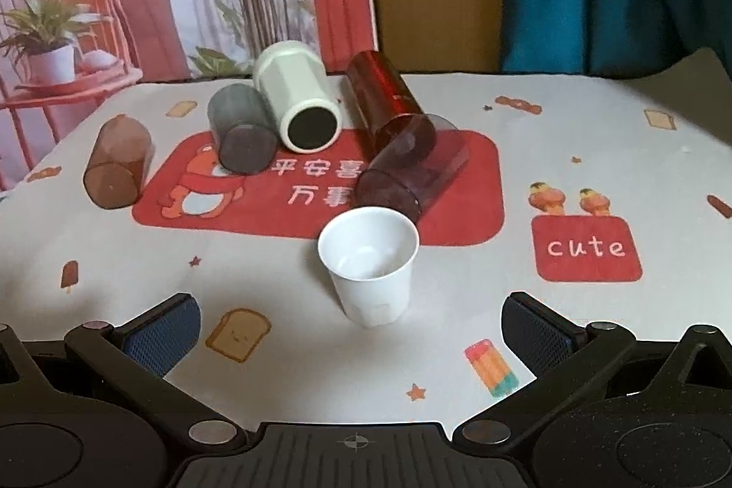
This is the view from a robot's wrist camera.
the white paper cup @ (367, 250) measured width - 6.0 centimeters.
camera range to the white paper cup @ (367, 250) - 32.5 centimeters.
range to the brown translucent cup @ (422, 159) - 37.8 centimeters.
